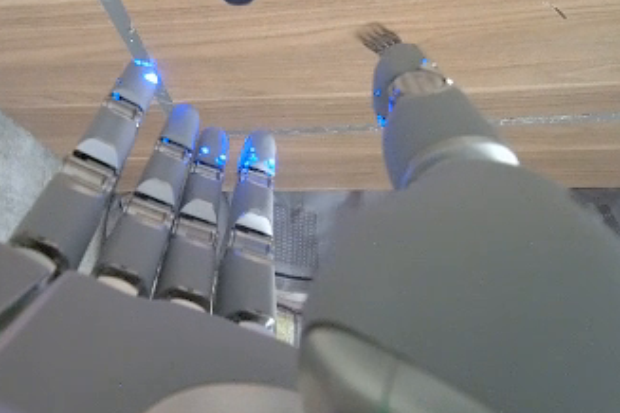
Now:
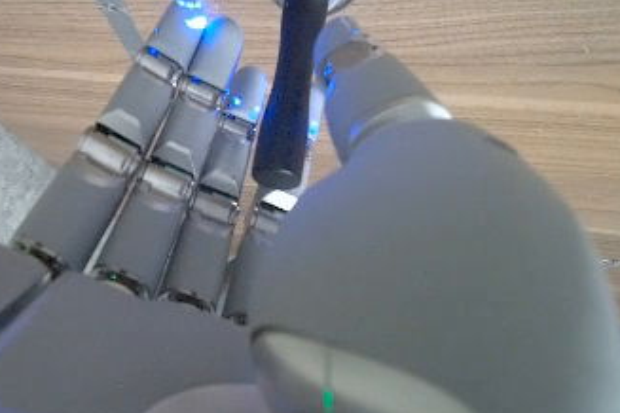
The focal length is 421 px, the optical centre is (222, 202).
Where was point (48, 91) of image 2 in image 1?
[2, 24]
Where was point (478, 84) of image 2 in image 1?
out of view
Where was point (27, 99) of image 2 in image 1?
out of view
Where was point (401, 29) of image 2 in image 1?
out of view
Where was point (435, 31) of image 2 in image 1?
out of view
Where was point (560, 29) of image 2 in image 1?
out of view
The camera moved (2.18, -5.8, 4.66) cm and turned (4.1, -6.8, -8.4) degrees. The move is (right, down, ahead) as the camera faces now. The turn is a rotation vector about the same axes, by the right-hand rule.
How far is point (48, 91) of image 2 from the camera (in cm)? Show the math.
Match in image 1: (2, 24)
Lens distortion: small, but non-square pixels can throw off triangulation
Depth ≈ 38.1 cm
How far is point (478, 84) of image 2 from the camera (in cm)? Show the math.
Match in image 1: out of view, so can't triangulate
Depth ≈ 25.3 cm
